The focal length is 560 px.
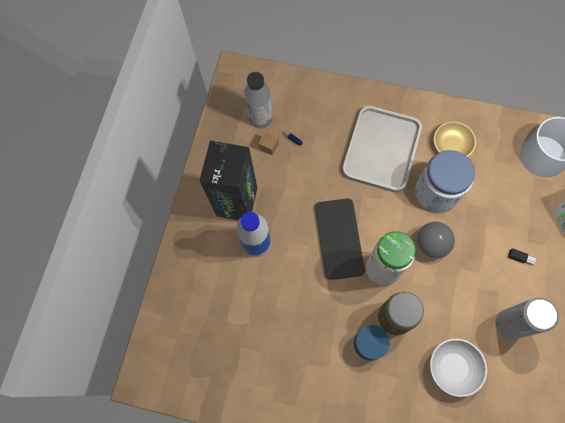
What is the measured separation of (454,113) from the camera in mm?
1110

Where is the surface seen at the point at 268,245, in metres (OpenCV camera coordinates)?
(-0.025, 0.062, 1.012)

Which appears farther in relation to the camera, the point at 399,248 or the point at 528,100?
the point at 528,100

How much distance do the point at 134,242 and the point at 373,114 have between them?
1.784ft

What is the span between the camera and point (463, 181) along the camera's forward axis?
948 mm

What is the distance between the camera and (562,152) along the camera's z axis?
1.073 m

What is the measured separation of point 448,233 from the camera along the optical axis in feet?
3.180

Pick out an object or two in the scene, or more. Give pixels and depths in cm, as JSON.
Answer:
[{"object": "plug", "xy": [521, 256], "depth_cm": 100.2}, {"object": "cylinder", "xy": [372, 343], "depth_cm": 93.3}, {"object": "jar", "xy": [445, 181], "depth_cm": 95.0}]

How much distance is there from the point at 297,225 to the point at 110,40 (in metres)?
1.357

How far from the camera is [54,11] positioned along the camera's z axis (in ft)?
6.839

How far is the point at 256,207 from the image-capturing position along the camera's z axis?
3.480 ft

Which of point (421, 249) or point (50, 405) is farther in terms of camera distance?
point (50, 405)

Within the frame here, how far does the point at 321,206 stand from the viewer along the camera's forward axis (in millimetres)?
1049

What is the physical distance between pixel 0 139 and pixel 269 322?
1.407 metres

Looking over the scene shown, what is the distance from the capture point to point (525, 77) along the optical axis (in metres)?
1.943

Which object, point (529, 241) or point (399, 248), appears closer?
point (399, 248)

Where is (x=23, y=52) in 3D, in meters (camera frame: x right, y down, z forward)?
(-0.946, -0.582, 2.033)

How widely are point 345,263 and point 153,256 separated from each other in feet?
1.547
